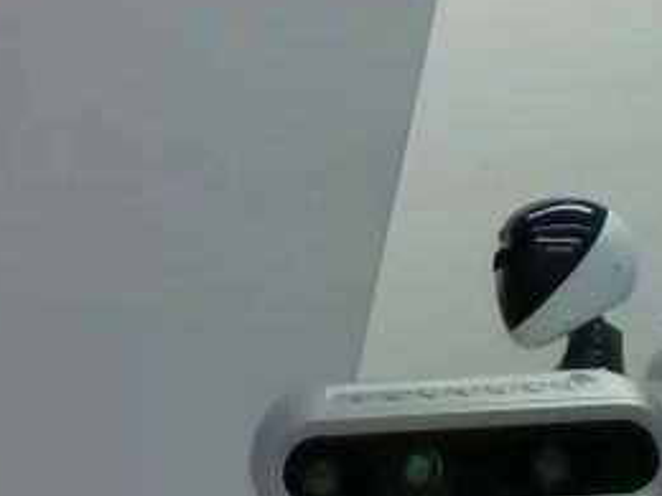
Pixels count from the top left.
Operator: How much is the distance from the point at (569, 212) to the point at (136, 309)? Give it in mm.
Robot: about 1375 millimetres
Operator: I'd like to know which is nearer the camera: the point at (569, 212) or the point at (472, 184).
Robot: the point at (569, 212)
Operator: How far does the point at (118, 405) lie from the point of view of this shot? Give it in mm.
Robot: about 761 millimetres
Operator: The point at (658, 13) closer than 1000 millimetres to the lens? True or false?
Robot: false
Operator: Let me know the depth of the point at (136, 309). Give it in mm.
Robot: about 765 millimetres
